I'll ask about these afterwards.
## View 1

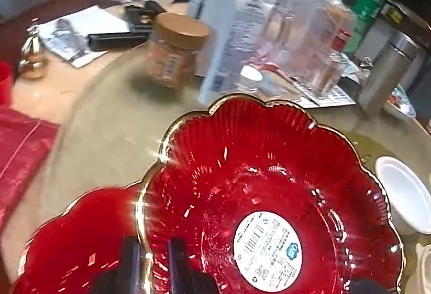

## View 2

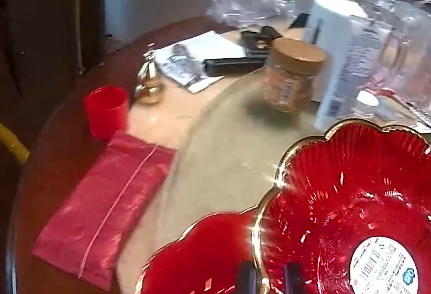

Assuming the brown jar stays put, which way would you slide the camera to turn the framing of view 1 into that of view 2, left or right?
Left

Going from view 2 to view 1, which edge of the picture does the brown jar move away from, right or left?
Right

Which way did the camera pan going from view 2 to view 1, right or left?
Right

